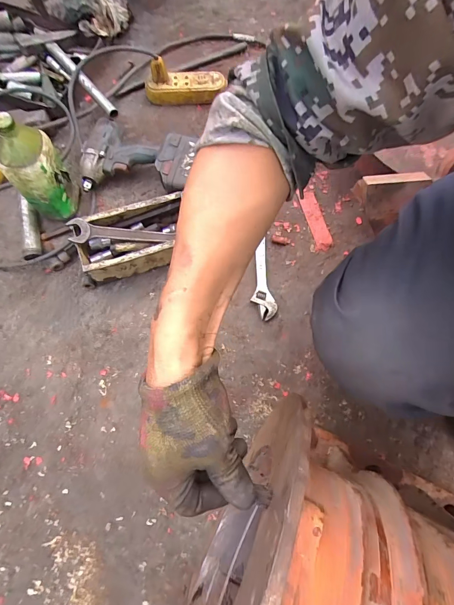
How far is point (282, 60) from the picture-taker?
0.774 feet

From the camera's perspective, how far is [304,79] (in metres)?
0.234

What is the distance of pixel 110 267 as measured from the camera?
580mm

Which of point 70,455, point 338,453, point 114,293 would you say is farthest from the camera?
point 114,293

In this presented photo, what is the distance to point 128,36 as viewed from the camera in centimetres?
79.0

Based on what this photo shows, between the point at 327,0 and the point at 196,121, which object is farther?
the point at 196,121

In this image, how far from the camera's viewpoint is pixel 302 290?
0.638 m

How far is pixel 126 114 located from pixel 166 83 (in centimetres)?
10.9

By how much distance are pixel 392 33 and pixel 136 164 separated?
0.589 meters

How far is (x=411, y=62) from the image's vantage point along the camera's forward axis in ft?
0.605

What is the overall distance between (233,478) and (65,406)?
42.9 cm

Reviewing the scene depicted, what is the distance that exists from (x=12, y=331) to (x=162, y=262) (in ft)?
0.996

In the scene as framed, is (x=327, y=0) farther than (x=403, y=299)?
No

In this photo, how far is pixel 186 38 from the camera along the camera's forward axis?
2.570 ft

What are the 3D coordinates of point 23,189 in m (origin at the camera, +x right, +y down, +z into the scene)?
(-0.344, -0.191, 0.561)

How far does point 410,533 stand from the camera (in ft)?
0.935

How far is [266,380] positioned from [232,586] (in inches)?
11.44

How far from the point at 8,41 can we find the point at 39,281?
54.4 cm

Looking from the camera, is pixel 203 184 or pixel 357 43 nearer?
pixel 357 43

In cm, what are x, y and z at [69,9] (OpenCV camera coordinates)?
(-34.0, -63.3, 71.7)

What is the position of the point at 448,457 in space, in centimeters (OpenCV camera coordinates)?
(37.2, 26.1, 55.9)

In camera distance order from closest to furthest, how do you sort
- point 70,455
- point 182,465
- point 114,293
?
point 182,465 → point 70,455 → point 114,293

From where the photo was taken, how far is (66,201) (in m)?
0.632
